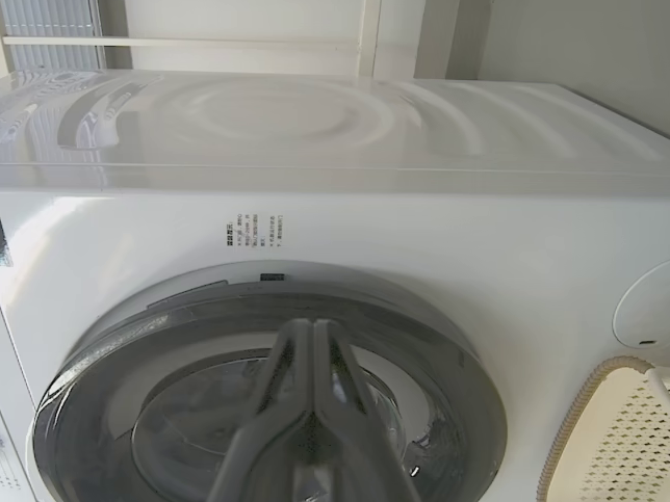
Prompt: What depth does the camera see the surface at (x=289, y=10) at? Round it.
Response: 104cm

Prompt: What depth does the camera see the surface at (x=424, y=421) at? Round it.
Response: 50cm

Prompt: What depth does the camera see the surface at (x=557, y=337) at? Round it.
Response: 48cm

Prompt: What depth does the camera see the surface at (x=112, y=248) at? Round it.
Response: 39cm

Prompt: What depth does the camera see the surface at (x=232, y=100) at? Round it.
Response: 57cm

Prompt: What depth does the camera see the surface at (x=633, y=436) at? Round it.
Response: 54cm

